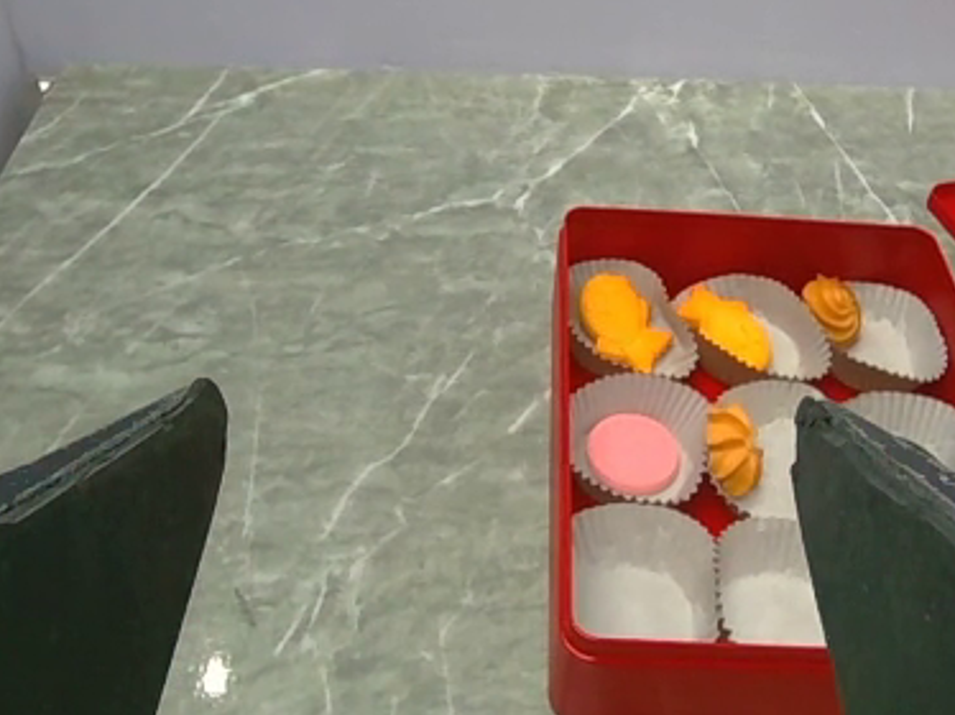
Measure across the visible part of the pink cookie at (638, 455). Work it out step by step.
Actual size ≈ 4.3 cm
Endpoints: (588, 455), (680, 455)
Size in the image = 680 − 588 = 92 px
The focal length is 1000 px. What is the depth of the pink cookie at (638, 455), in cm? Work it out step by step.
Distance from the camera = focal length × actual size ÷ size in the image = 1000 × 4.3 ÷ 92 = 46.7 cm
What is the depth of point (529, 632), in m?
0.414
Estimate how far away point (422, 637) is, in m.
0.409
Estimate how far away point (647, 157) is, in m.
0.669
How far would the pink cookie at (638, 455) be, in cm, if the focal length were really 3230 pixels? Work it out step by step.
Distance from the camera = focal length × actual size ÷ size in the image = 3230 × 4.3 ÷ 92 = 151.0 cm
